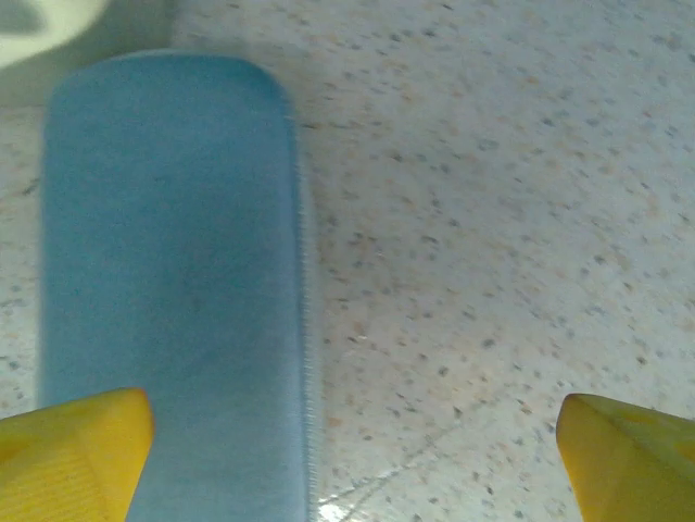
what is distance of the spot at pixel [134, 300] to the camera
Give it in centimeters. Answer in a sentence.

The camera is separated from the spot at pixel [134, 300] by 11.5 centimetres.

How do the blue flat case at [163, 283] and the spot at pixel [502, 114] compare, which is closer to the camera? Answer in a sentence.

Between the blue flat case at [163, 283] and the spot at pixel [502, 114], the one closer to the camera is the blue flat case at [163, 283].

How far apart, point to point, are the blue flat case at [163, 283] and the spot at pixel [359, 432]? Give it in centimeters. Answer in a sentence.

In the real scene, the blue flat case at [163, 283] and the spot at pixel [359, 432] are separated by 8.5 centimetres, point to point.

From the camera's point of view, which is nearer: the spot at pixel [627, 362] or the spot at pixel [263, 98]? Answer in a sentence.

Of the spot at pixel [627, 362] and the spot at pixel [263, 98], the shallower in depth is the spot at pixel [263, 98].

